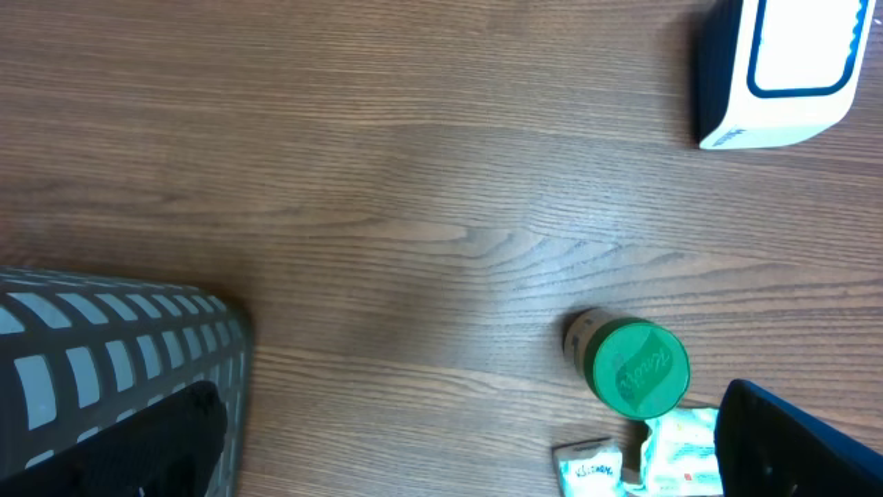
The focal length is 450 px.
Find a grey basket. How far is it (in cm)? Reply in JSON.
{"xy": [112, 340], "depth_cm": 20.1}
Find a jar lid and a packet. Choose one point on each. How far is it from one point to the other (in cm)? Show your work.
Jar lid: at (639, 366), depth ≈ 29.7 cm
Packet: at (587, 460), depth ≈ 35.3 cm
Offset across the image ≈ 9.1 cm
Depth offset = 35.3 − 29.7 = 5.6 cm
Distance = √(offset across the image² + depth offset²) = √(9.1² + 5.6²) = 10.7 cm
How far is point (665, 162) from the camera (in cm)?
38.2
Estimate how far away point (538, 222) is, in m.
0.39
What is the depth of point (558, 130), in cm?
38.6
